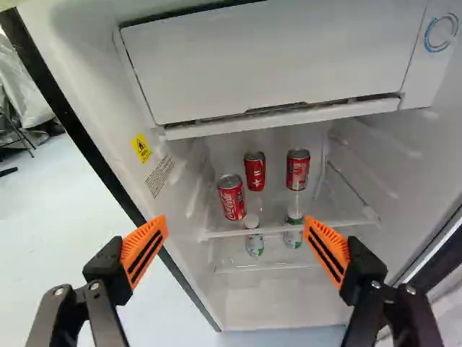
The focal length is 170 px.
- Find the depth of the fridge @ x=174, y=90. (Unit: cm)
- 21.5 cm
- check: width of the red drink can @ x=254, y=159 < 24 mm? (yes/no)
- No
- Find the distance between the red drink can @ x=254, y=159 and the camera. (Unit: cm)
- 44.1 cm
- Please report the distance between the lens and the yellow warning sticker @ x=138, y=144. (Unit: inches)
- 8.5 in
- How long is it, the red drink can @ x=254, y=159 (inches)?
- 4.2 in
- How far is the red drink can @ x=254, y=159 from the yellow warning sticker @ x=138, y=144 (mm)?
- 279 mm
